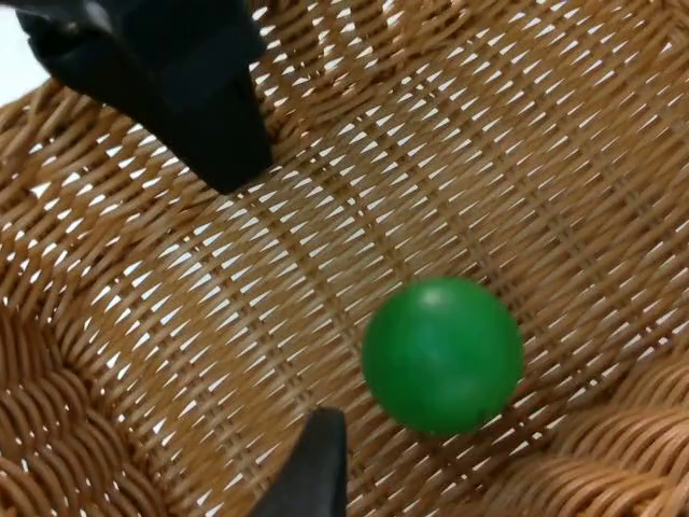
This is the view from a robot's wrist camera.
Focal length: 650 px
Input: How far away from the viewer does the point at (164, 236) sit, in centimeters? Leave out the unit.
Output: 22.4
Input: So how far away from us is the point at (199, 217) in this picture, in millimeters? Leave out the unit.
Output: 226
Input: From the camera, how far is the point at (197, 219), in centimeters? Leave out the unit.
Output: 22.6
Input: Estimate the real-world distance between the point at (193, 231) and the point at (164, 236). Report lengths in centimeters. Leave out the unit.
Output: 1.0
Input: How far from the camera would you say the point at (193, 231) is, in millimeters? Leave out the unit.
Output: 226
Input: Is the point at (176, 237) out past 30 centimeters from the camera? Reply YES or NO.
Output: NO
